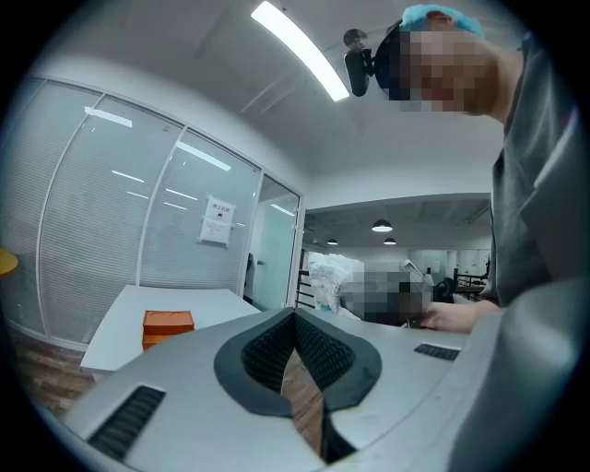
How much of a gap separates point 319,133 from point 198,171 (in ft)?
7.308

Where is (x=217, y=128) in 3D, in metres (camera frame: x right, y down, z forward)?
(-0.934, -1.281, 1.272)

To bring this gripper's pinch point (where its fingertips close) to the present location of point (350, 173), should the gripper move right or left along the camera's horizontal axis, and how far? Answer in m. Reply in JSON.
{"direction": "right", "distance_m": 0.935}

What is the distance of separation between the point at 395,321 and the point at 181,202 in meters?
1.614

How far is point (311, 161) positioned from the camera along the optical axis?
275.1 centimetres

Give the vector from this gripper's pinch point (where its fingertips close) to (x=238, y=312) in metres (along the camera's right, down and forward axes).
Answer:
(-0.425, 0.502, 0.781)

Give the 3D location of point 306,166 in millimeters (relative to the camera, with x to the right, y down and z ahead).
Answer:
(214, -1421, 2635)

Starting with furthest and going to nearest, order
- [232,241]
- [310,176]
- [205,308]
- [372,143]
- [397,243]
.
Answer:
1. [397,243]
2. [310,176]
3. [372,143]
4. [232,241]
5. [205,308]

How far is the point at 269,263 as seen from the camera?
255.6cm

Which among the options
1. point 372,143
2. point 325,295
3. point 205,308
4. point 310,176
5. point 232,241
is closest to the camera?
point 325,295

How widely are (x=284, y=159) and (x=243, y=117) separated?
2.978ft

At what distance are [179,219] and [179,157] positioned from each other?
63.5 centimetres

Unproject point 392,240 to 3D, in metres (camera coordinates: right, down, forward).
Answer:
(3.913, 0.152, 4.996)

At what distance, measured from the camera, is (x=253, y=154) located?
1699mm

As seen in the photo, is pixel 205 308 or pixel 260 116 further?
pixel 260 116

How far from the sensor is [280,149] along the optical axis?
209.0cm

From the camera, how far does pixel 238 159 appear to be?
5.048 feet

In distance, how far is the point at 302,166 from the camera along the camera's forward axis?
2.538 m

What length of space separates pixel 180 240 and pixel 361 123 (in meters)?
3.074

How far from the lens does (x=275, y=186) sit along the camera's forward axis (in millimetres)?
2098

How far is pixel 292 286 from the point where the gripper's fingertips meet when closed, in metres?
2.315

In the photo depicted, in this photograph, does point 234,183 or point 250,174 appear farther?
point 250,174

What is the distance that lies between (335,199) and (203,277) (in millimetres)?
2166

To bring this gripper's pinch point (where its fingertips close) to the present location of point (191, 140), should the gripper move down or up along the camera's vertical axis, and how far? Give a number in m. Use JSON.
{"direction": "up", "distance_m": 1.069}

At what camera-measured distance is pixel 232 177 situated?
59.01 inches

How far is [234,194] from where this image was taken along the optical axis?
5.001 ft

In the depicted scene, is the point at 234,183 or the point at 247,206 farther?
the point at 247,206
